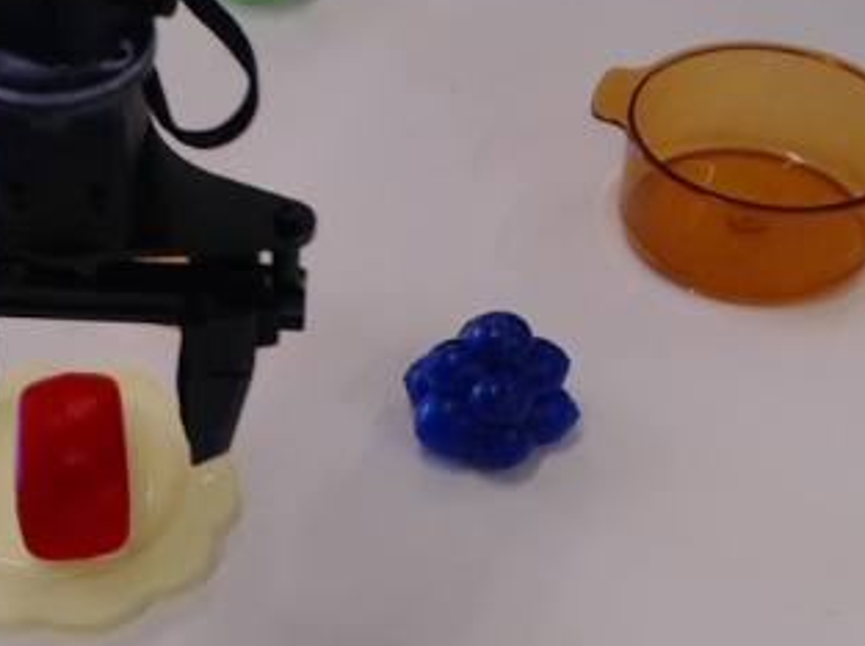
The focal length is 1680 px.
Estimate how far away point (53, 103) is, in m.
0.308
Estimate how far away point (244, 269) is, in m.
0.358
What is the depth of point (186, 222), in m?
0.351
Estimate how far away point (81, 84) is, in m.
0.309
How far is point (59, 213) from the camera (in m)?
0.340
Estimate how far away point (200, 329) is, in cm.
35.7
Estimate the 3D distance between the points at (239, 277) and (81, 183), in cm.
4.2
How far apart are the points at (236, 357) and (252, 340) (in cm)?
0.5
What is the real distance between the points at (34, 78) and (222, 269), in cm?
6.6
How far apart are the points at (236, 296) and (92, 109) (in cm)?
6.2
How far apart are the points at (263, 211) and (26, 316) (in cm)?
5.9
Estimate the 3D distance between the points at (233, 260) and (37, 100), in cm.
6.8
